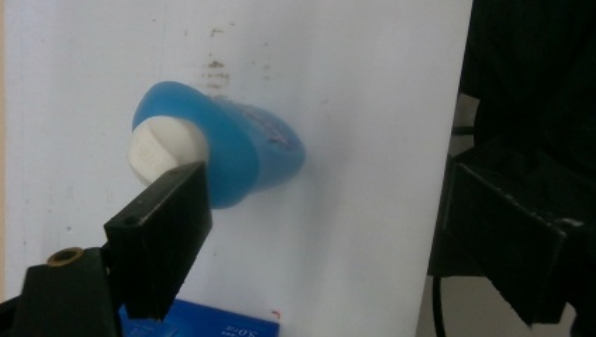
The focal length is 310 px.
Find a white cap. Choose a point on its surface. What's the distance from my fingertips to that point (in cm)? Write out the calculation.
Where the fingertips would meet: pixel (324, 188), depth ≈ 11.4 cm
White cap: pixel (159, 149), depth ≈ 12.1 cm
Ahead = object depth − fingertip depth = 12.1 − 11.4 = 0.7 cm
Right of the fingertips ≈ -6.5 cm
Down from the fingertips ≈ -1.5 cm
Distance = √(ahead² + right² + down²) = √(0.7² + (-6.5)² + (-1.5)²) = 6.7 cm
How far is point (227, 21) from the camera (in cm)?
30.9
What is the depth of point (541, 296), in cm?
6.7
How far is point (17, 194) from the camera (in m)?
0.373
